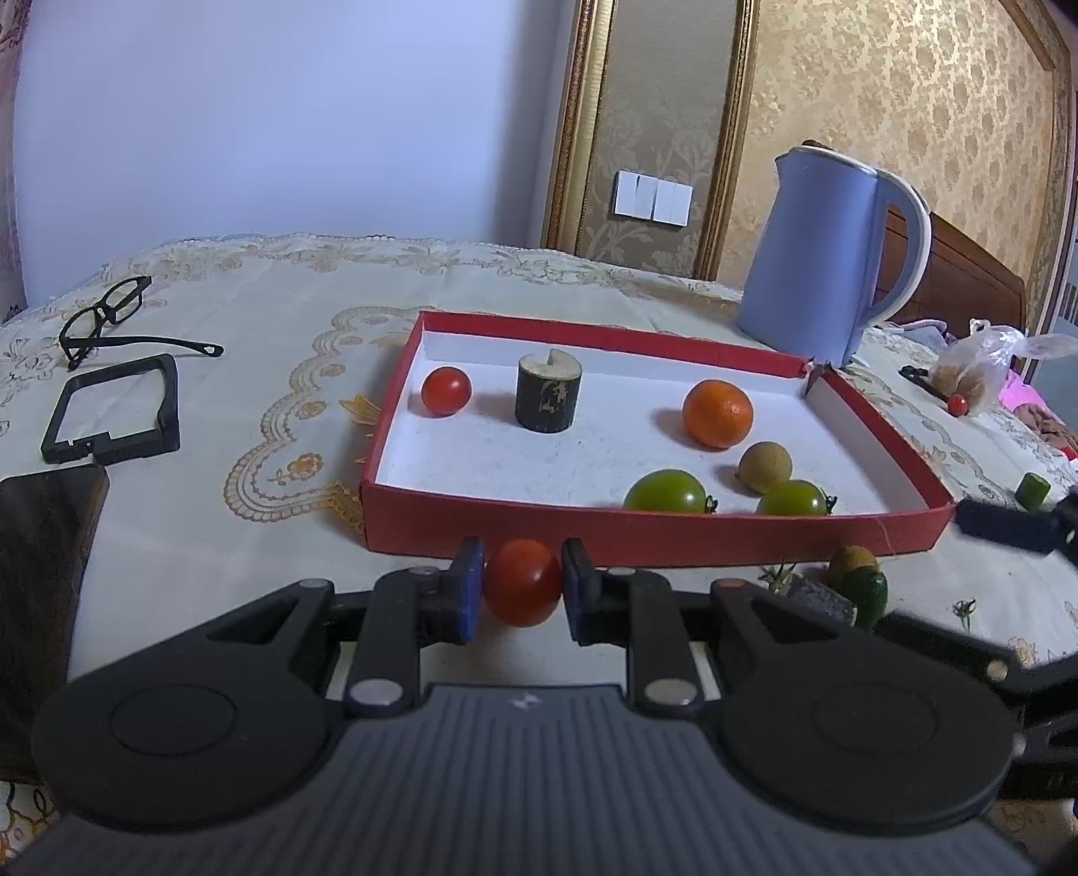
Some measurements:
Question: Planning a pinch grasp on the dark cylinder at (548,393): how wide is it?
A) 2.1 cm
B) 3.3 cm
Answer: B) 3.3 cm

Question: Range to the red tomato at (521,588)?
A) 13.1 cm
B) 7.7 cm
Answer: A) 13.1 cm

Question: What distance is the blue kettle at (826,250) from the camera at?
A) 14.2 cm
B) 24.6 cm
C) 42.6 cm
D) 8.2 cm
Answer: C) 42.6 cm

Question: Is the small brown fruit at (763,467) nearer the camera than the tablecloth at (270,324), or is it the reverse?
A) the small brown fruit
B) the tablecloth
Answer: A) the small brown fruit

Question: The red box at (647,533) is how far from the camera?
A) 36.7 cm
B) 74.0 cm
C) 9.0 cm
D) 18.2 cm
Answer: D) 18.2 cm

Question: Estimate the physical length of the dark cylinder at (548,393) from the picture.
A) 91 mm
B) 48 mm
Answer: B) 48 mm

